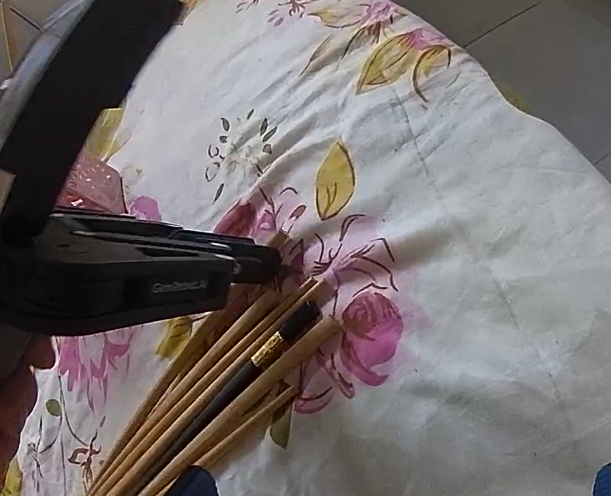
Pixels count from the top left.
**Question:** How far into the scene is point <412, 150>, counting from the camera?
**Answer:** 22.7 centimetres

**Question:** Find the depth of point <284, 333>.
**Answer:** 22.2 centimetres

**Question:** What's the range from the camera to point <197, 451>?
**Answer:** 22.6 centimetres

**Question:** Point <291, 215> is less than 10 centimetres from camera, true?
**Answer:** no

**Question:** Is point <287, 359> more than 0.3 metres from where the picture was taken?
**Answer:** no

